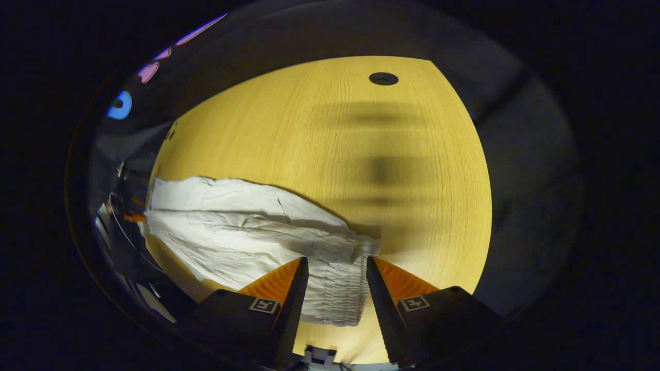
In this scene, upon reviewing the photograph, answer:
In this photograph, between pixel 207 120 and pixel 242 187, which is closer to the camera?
pixel 242 187

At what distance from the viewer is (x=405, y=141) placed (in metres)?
0.218

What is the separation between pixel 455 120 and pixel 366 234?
0.268m

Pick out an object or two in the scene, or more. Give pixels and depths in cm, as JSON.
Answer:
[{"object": "gathered waist", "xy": [337, 289], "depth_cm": 17.2}]

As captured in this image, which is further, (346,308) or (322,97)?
(322,97)

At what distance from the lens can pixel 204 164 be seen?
1.041 feet

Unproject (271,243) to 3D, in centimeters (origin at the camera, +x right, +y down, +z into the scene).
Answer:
(-8.2, 8.5, 20.9)

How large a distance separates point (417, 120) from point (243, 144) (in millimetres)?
331

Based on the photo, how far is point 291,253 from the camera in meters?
0.198

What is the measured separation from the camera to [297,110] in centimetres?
28.5

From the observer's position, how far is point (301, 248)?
0.646 feet

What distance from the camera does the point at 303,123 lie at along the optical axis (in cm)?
26.9

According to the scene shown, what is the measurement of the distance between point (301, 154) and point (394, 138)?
14.4 centimetres

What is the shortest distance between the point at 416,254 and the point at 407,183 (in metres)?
0.106

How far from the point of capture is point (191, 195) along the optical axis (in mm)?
294

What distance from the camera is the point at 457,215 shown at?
0.556 ft

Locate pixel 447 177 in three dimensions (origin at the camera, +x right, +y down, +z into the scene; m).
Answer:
(0.161, -0.019, 0.187)

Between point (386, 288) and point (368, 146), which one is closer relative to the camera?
point (386, 288)
